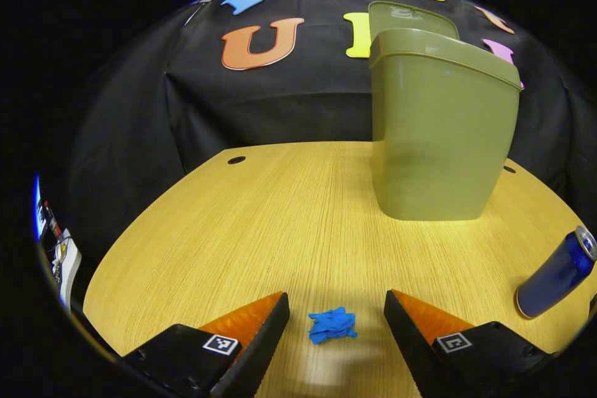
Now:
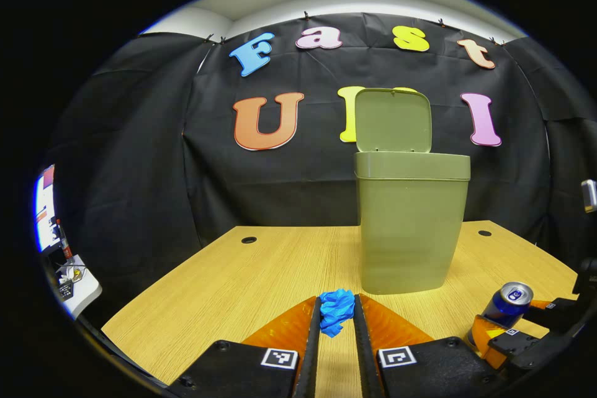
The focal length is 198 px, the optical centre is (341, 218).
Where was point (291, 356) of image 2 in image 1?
on the gripper
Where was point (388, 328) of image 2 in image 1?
on the gripper
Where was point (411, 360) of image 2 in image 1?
on the gripper
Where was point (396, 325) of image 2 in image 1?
on the gripper
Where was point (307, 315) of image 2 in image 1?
on the gripper
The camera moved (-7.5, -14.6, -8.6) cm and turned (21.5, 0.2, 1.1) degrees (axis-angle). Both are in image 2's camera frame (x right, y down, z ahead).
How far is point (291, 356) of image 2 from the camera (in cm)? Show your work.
Match in image 1: it moves with the camera, so can't triangulate
Depth ≈ 6.1 cm
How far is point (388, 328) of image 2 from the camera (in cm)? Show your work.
Match in image 1: it moves with the camera, so can't triangulate
Depth ≈ 9.1 cm
